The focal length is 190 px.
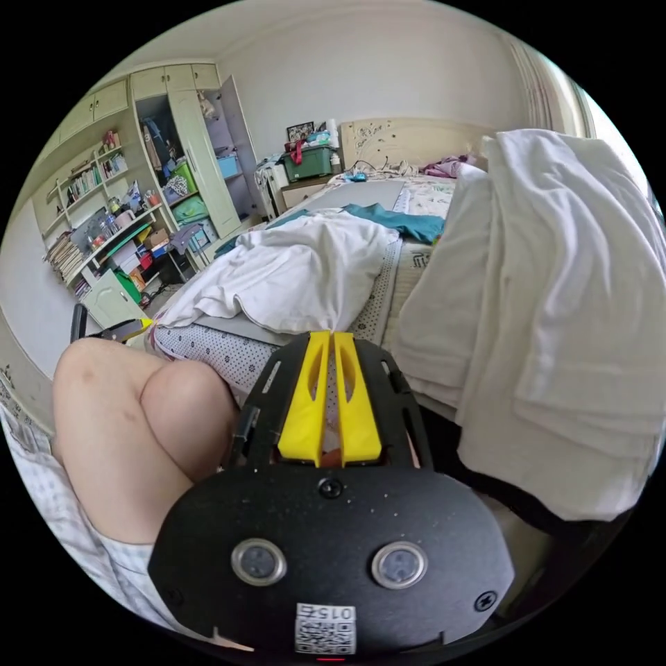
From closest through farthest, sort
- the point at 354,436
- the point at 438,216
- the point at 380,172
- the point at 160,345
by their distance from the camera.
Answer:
1. the point at 354,436
2. the point at 160,345
3. the point at 438,216
4. the point at 380,172

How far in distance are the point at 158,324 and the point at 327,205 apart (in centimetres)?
84.9

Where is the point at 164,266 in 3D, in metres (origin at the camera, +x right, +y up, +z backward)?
(-1.924, 0.787, -1.643)

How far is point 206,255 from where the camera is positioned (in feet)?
6.516

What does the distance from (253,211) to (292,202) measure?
4.177 feet

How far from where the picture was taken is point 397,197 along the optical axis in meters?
0.766

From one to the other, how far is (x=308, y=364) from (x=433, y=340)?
0.400ft

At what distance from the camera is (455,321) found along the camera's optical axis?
0.147 metres

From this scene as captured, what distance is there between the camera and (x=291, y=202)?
1.762 meters

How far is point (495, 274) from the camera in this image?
115mm

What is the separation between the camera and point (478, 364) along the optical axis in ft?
0.378

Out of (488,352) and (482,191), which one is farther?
(482,191)

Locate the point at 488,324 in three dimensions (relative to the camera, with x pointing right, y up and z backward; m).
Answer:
(0.110, 0.008, -0.113)

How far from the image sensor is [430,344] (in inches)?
6.38

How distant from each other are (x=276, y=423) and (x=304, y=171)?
2416 millimetres

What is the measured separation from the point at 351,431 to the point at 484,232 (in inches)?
7.99

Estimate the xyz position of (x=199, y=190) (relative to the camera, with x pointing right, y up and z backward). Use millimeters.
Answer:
(-1570, 1688, -1575)

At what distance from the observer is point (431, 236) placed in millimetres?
413

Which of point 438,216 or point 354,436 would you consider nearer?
point 354,436

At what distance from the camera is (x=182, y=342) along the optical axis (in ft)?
1.074

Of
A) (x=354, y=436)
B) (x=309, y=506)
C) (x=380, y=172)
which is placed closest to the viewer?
(x=309, y=506)

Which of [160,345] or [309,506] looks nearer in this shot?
[309,506]

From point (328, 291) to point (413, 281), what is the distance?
0.505 feet
